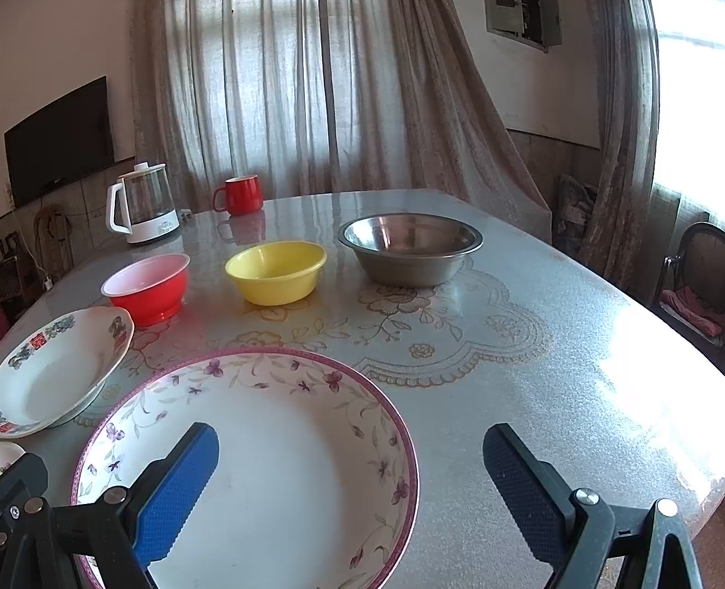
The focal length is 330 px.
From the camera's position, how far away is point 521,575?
0.354 ft

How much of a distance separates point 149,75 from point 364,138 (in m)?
1.366

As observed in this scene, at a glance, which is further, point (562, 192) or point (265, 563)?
point (562, 192)

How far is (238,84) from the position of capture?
149.5cm

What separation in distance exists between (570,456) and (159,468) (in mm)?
229

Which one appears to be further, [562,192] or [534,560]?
[562,192]

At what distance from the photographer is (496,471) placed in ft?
0.290

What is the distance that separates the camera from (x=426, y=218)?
0.438 m

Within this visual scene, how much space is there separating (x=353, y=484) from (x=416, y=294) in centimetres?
24.3

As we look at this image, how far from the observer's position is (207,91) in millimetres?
1471

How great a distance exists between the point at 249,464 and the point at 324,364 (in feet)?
0.279

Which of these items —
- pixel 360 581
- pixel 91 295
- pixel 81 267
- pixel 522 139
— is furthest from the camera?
pixel 522 139

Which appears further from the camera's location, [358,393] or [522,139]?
[522,139]

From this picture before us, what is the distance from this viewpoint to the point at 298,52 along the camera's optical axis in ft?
4.871

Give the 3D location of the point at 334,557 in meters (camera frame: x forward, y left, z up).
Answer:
(0.123, 0.012, -0.125)

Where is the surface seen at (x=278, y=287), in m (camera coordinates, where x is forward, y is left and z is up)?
(0.326, 0.084, 0.007)

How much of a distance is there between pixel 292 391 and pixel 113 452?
0.139m

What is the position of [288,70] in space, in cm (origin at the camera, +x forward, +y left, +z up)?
(152.5, 39.4, 127.1)

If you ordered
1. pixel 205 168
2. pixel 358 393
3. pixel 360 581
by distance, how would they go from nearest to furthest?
pixel 360 581 < pixel 358 393 < pixel 205 168

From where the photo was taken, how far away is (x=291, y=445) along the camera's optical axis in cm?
18.8

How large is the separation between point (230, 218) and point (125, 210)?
9.92 inches

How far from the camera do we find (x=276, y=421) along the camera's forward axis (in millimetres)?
206

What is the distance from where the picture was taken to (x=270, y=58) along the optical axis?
4.802ft
